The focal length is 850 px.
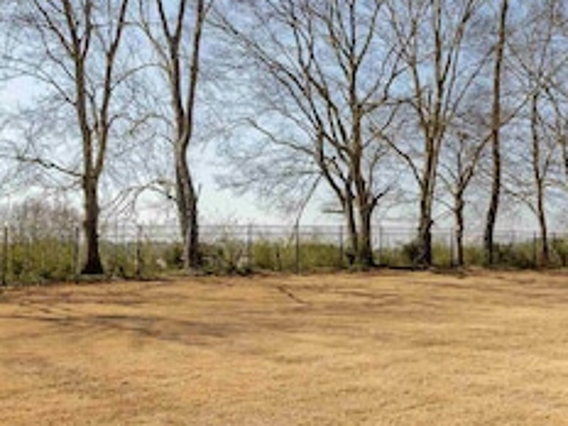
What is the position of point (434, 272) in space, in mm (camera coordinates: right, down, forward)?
(3860, 1531, 21280)

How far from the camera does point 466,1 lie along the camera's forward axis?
23.1 metres

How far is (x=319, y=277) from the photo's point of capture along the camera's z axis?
19225 mm

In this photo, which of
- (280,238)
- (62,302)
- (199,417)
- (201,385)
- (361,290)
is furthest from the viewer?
(280,238)

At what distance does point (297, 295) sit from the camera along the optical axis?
51.5ft

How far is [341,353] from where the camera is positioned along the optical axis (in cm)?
861

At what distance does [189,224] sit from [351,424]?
14.1 meters

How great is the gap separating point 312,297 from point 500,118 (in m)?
11.5

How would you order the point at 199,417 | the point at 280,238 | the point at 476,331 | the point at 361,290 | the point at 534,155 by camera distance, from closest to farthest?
the point at 199,417
the point at 476,331
the point at 361,290
the point at 280,238
the point at 534,155

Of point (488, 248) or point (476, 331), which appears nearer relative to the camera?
point (476, 331)

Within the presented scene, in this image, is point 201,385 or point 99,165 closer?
point 201,385

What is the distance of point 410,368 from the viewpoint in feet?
24.8

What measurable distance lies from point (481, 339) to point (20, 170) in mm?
11952

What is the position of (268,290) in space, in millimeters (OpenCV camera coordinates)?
(-241, 1466, 16404)

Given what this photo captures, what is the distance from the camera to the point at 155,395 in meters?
6.64

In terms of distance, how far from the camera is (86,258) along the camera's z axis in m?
18.0

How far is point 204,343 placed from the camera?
950cm

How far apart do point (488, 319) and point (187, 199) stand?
915cm

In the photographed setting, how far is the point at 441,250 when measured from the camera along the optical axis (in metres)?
24.3

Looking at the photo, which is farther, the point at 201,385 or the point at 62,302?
the point at 62,302

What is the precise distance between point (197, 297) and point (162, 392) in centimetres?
831

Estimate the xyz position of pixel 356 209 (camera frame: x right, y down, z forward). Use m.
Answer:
(2.00, -0.10, 22.86)

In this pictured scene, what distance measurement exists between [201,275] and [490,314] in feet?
25.7
